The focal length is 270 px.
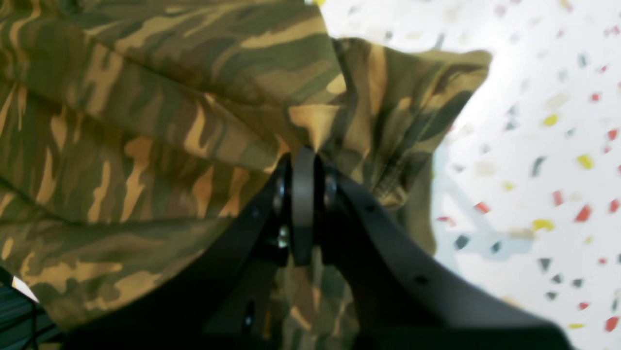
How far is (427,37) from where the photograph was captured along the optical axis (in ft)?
0.583

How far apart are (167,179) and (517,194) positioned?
0.224 metres

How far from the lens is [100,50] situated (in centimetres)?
17.4

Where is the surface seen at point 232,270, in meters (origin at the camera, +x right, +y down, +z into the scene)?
(-0.018, 0.021, 0.060)

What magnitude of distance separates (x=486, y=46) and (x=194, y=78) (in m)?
0.193

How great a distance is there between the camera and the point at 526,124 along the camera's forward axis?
0.166 meters

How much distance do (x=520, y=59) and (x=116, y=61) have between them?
0.263 meters

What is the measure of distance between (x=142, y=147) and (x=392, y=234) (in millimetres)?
175

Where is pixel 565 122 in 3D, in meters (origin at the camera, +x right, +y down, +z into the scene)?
(0.158, -0.033, 0.163)

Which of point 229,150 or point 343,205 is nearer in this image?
point 343,205

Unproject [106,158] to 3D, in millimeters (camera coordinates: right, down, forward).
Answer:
(-138, -12, 178)

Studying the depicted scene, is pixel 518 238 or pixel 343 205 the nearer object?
pixel 343 205

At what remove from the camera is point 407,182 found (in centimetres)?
15.7

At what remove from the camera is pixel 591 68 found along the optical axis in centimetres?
16.3

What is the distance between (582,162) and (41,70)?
0.355 meters

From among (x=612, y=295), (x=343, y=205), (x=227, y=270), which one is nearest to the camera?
(x=227, y=270)

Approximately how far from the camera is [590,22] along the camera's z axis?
165 mm

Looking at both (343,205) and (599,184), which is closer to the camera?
(343,205)

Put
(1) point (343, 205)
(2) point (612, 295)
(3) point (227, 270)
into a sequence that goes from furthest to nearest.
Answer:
(2) point (612, 295) > (1) point (343, 205) > (3) point (227, 270)

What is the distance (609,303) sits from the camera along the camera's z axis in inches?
6.05

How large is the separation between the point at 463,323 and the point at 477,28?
7.65 inches

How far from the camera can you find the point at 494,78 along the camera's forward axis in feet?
0.557

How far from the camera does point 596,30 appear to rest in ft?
0.539
